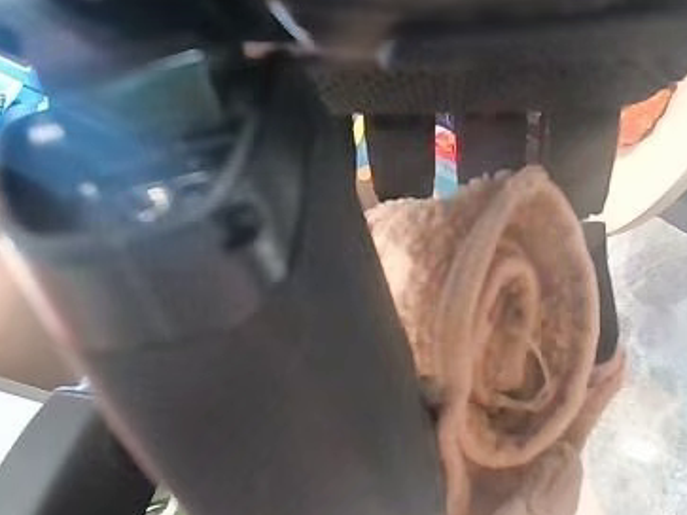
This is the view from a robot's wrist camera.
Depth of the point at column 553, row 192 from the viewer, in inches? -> 3.3 in
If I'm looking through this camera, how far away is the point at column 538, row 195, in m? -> 0.082 m
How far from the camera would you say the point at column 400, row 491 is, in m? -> 0.070 m
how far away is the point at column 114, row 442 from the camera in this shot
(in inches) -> 6.3 in
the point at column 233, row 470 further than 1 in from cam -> yes
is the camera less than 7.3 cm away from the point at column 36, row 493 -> no
